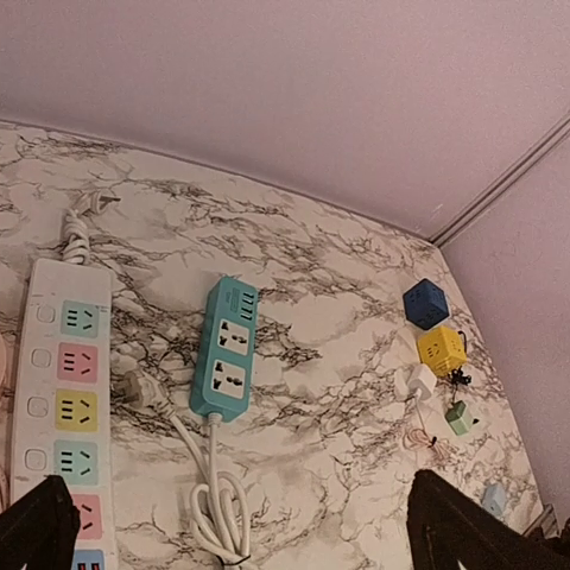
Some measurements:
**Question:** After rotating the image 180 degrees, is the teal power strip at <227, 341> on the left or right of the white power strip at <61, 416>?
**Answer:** left

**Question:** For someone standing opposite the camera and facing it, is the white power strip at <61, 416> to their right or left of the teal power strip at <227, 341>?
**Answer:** right

